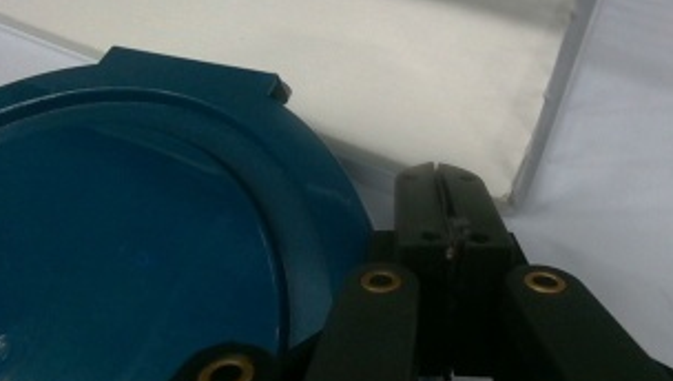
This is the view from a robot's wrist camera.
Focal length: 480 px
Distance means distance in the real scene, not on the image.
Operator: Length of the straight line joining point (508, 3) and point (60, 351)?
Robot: Approximately 19.0 cm.
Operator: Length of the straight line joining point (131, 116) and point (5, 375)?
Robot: Approximately 5.3 cm.
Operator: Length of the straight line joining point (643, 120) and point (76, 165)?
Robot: Approximately 18.4 cm.
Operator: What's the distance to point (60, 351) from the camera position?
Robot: Approximately 9.4 cm.
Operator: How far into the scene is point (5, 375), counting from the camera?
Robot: Approximately 9.4 cm.
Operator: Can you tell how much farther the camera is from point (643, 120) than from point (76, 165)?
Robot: Approximately 7.0 cm.
